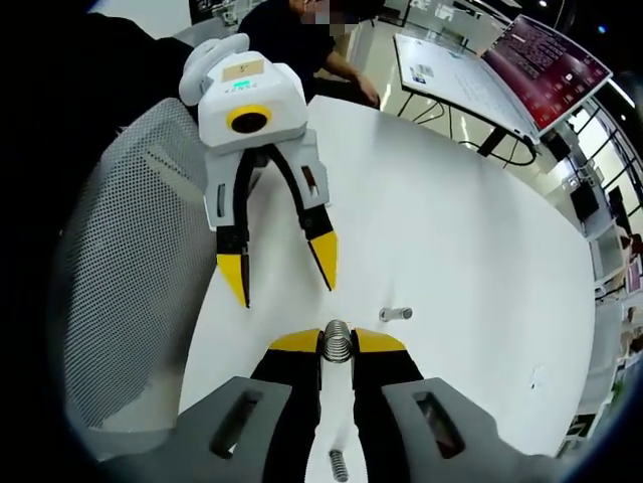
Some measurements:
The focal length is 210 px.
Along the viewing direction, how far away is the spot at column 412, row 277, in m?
0.246 m.
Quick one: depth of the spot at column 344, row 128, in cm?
33.8 cm.
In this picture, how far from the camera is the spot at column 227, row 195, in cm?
14.3 cm.
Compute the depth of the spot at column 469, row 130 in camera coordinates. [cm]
148.9 cm.
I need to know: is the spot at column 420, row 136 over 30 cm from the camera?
Yes.
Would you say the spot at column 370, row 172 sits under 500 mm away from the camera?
Yes.
